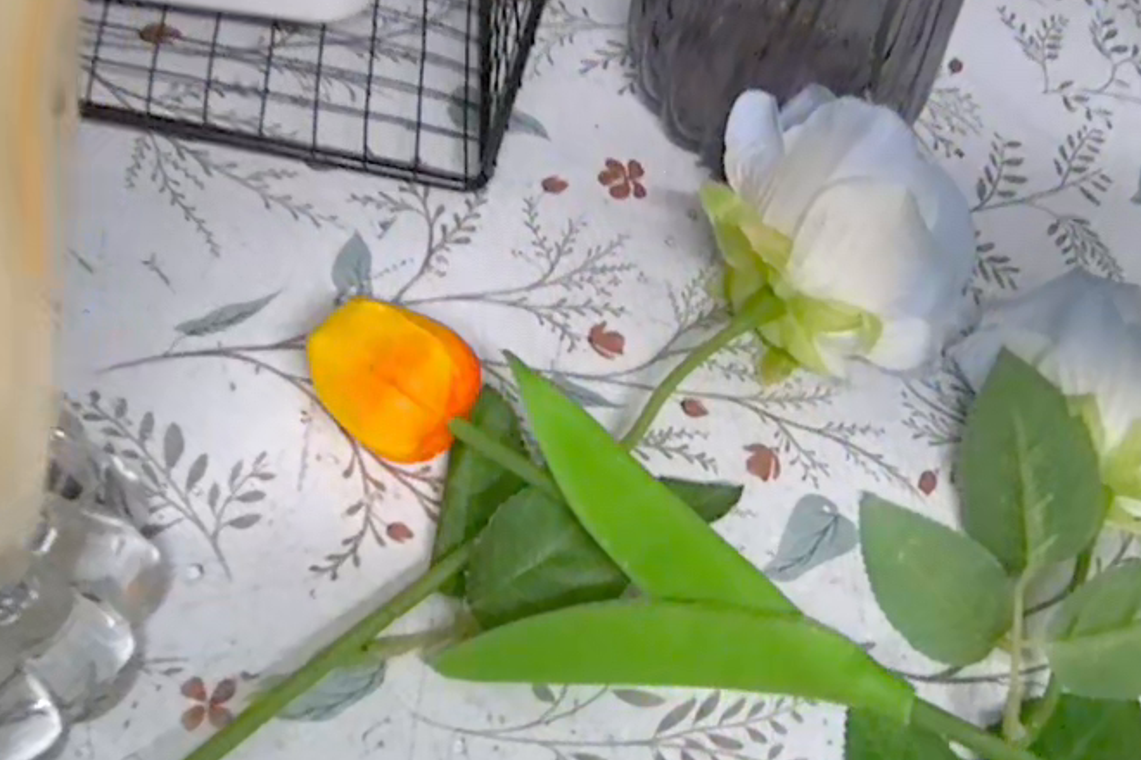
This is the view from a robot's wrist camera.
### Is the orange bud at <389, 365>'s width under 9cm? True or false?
True.

